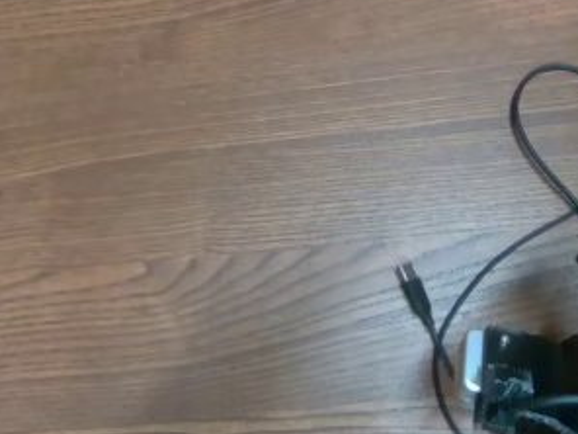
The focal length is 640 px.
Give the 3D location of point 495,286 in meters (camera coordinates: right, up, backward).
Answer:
(0.156, -0.052, -0.472)

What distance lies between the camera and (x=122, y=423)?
18.58 inches

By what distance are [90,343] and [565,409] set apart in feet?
1.109

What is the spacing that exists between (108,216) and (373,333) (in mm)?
230

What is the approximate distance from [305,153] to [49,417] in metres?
0.281

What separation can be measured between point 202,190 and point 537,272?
0.268 m

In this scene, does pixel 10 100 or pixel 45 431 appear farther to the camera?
pixel 10 100

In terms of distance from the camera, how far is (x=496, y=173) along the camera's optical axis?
494 mm

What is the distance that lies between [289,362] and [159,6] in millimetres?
324

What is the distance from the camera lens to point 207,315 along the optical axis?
19.17 inches

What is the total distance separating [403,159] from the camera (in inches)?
19.86

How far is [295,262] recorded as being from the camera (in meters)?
0.491

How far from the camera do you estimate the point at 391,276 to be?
1.580 feet

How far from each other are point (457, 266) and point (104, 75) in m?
0.333

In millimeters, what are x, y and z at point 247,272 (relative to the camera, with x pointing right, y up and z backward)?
(-32, -43, -493)

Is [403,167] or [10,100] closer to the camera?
[403,167]

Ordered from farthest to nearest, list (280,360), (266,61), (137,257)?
1. (266,61)
2. (137,257)
3. (280,360)

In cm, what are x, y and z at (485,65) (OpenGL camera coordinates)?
(16.2, 12.5, -51.9)

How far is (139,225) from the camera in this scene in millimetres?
510

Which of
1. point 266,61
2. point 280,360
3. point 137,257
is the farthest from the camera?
point 266,61

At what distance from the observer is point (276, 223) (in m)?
0.500

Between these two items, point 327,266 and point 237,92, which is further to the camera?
point 237,92

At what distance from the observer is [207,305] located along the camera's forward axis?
489mm
